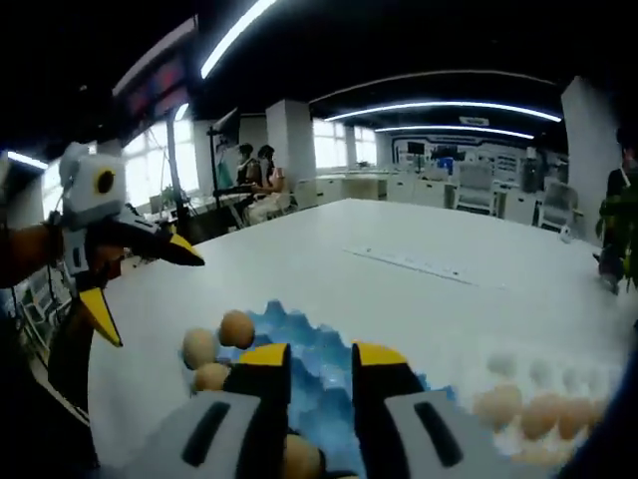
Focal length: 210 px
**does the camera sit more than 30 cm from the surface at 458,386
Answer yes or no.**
No.

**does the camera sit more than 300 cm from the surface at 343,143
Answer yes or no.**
Yes.

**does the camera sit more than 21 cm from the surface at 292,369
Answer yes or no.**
No.

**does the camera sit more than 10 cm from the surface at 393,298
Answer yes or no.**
Yes.

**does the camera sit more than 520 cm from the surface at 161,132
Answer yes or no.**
No.

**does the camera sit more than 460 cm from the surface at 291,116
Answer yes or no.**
No.

